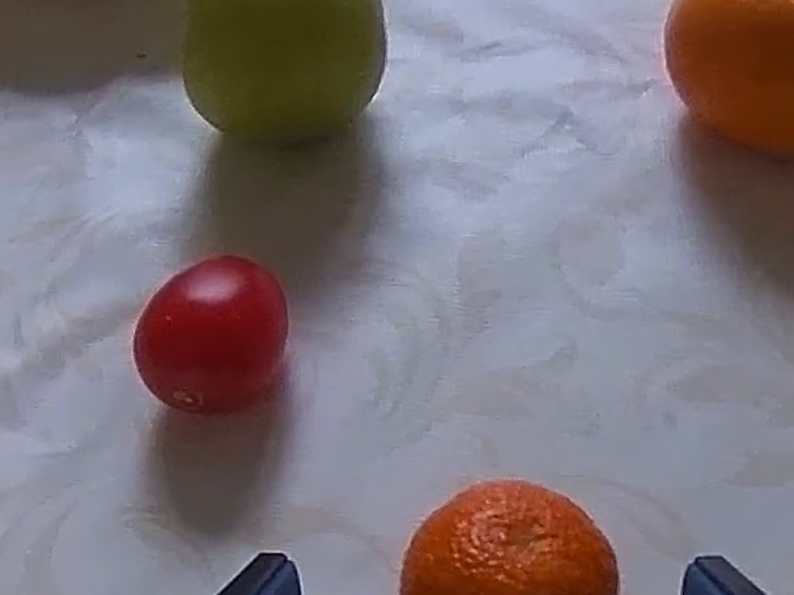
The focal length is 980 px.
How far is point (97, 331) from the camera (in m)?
0.206
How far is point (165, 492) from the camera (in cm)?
18.3
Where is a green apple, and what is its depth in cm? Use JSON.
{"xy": [285, 15], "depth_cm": 20.8}
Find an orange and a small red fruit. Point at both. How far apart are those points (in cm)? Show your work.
Orange: at (510, 576), depth ≈ 14.7 cm
Small red fruit: at (212, 334), depth ≈ 18.0 cm
Difference in the image plane ≈ 6.7 cm
Depth difference = 18.0 − 14.7 = 3.3 cm
Distance = √(difference in the image plane² + depth difference²) = √(6.7² + 3.3²) = 7.5 cm
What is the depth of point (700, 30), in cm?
22.1
